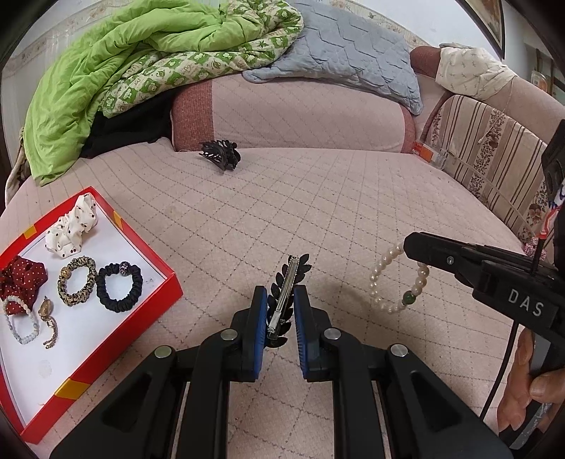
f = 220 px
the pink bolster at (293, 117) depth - 49 cm
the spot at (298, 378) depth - 14 cm
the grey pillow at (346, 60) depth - 45 cm
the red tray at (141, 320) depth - 13 cm
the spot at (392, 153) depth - 60 cm
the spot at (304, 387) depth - 13 cm
